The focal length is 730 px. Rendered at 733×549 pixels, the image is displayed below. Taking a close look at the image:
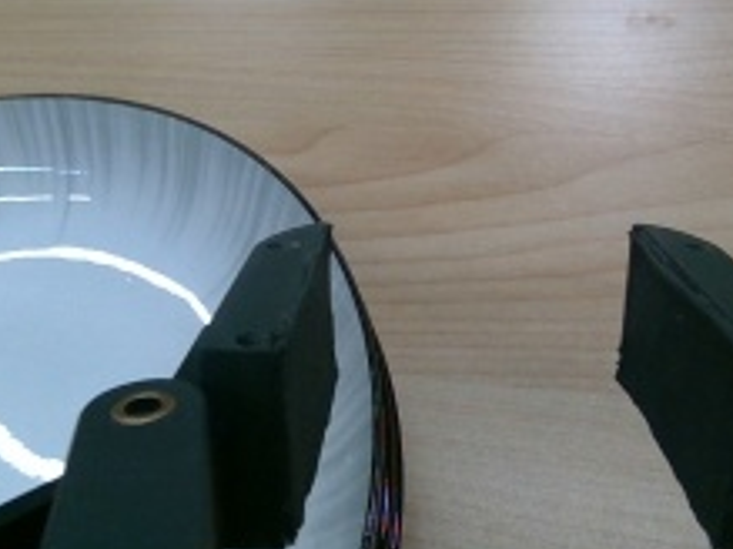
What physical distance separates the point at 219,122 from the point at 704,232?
0.501ft

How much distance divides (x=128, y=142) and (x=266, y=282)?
10.3cm

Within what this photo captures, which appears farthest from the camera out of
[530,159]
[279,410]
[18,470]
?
[530,159]

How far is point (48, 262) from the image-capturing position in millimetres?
180

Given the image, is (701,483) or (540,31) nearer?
(701,483)

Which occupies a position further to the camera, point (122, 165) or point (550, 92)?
point (550, 92)

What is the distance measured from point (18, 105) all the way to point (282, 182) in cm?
7.5

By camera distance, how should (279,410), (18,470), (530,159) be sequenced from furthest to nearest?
(530,159)
(18,470)
(279,410)

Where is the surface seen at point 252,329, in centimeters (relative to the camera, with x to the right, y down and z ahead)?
(-1.1, 0.5, 7.5)

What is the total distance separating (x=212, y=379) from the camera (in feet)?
0.24

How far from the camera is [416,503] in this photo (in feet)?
0.52

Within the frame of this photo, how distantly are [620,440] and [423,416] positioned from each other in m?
0.04

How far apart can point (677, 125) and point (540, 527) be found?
0.13m

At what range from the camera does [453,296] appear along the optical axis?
0.615ft

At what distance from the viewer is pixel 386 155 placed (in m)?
0.22

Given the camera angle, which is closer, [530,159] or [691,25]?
[530,159]

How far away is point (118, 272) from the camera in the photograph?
0.581 ft

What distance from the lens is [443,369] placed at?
175 mm

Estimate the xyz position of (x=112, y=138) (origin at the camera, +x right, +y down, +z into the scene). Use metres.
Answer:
(-0.059, -0.032, 0.174)

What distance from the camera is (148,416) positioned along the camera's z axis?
0.07m

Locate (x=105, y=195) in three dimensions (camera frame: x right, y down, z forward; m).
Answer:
(-0.062, -0.019, 0.177)

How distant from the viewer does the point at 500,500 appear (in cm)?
15.5

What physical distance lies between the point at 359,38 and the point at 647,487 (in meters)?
0.18
